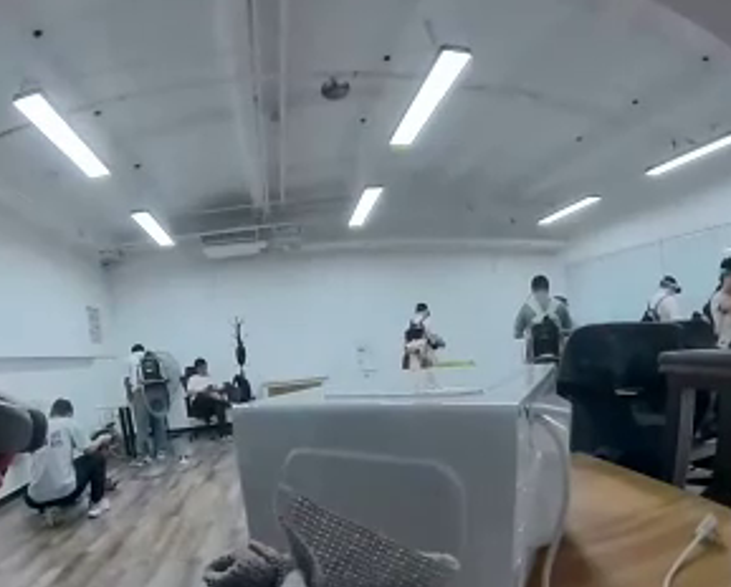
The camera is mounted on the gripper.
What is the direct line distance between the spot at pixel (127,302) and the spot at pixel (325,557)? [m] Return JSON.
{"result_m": 6.635}
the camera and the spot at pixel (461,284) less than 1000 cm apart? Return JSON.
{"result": true}
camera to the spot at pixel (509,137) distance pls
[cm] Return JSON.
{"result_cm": 491.8}
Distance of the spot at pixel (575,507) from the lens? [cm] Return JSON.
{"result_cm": 59.6}
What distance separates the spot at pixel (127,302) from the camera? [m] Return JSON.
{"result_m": 5.564}
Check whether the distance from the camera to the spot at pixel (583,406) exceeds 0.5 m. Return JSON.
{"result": true}
